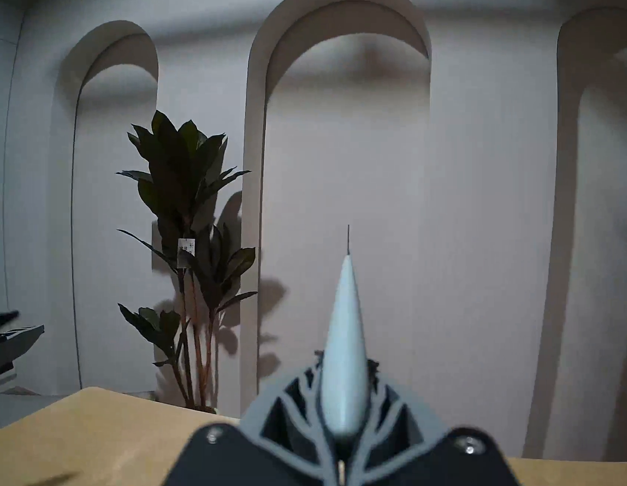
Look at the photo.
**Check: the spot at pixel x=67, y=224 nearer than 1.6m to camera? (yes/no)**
no

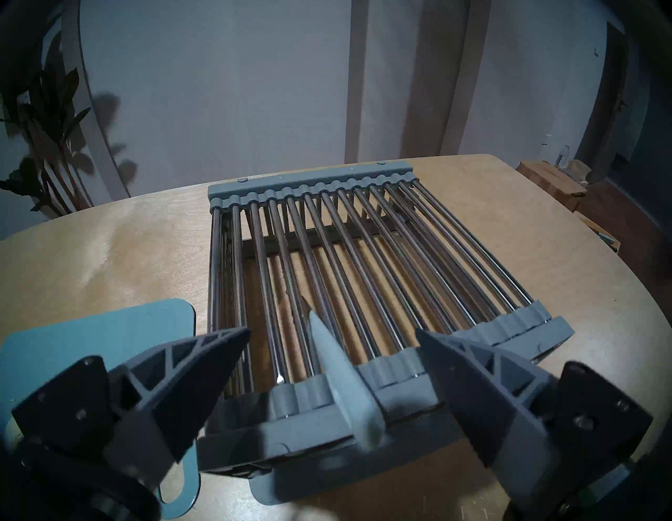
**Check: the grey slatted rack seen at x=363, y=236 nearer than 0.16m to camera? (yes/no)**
no

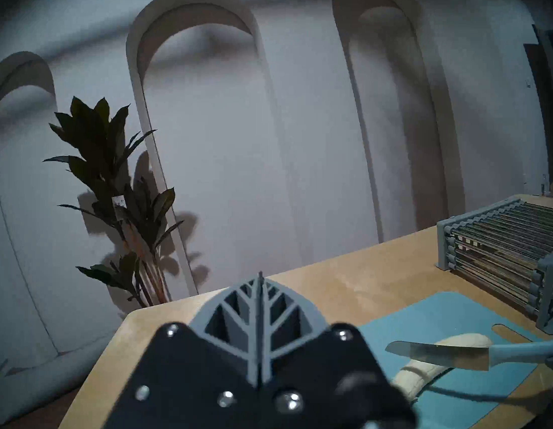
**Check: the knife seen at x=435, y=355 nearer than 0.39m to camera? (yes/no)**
yes

